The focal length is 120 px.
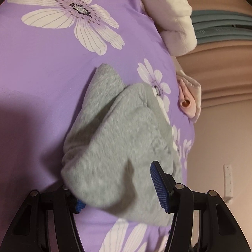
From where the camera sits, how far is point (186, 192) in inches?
2.55

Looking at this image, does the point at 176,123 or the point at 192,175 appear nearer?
the point at 176,123

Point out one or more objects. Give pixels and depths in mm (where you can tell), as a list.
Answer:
- grey fleece garment (114, 139): 114 mm
- small rolled pink cloth (188, 98): 534 mm
- purple flowered bedspread (28, 77)

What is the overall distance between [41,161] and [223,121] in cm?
170.2

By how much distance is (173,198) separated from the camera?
0.218 ft

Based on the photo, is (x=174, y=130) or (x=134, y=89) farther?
(x=174, y=130)

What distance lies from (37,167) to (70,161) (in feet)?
0.087

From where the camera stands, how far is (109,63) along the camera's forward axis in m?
0.170

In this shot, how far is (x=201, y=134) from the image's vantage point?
1253 mm

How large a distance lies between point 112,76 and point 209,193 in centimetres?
15.0

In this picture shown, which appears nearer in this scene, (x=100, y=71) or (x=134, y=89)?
(x=100, y=71)

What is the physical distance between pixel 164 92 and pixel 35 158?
460 mm

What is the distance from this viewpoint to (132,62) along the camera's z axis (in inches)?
9.91

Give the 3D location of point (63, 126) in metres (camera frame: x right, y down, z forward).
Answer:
(-0.051, 0.000, 0.089)

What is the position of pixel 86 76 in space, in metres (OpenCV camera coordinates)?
(-0.044, -0.056, 0.122)

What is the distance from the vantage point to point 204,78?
1.122 m

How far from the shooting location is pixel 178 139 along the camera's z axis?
545 millimetres

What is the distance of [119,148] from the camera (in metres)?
0.121
